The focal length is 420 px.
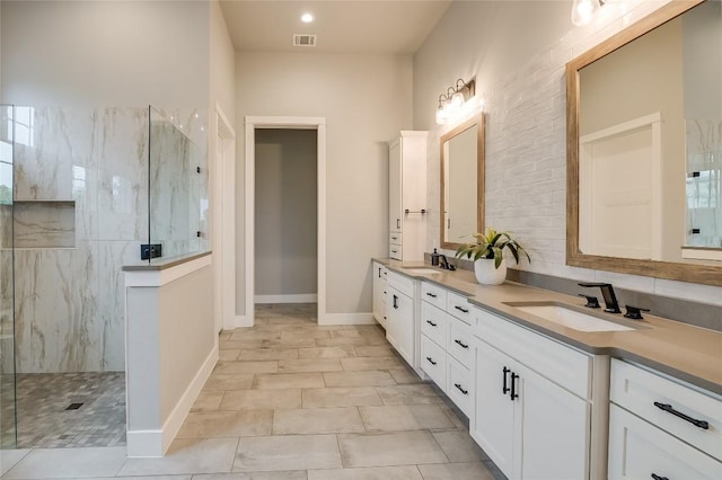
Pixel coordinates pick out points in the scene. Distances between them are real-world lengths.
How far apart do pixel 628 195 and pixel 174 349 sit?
2562 mm

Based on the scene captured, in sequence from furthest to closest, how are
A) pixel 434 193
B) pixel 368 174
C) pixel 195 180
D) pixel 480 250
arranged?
1. pixel 368 174
2. pixel 434 193
3. pixel 195 180
4. pixel 480 250

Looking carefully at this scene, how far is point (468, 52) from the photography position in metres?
3.59

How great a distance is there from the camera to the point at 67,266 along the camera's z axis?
3.47m

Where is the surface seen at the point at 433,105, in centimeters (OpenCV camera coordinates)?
(78, -145, 454)

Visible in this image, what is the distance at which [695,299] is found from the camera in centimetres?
153

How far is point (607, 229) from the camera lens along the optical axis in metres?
1.98

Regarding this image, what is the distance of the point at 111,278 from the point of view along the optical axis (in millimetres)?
3506

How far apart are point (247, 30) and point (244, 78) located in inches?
25.0

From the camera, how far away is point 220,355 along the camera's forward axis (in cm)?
402

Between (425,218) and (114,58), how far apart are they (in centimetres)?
327

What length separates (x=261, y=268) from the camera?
6.89 m

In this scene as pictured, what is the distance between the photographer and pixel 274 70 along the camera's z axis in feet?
16.8

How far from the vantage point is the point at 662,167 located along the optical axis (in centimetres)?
164

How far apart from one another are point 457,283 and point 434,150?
2063 mm

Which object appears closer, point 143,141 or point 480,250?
point 480,250

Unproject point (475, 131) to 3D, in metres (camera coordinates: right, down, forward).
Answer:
(0.93, -0.88, 3.43)

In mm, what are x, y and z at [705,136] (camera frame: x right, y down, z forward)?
(1187, -355, 1457)

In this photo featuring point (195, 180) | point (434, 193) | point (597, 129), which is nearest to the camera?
point (597, 129)

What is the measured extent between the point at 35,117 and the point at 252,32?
2.25 m

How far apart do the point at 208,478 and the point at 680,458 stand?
1.93 metres

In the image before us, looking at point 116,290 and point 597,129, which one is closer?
point 597,129

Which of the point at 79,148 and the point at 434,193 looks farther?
the point at 434,193
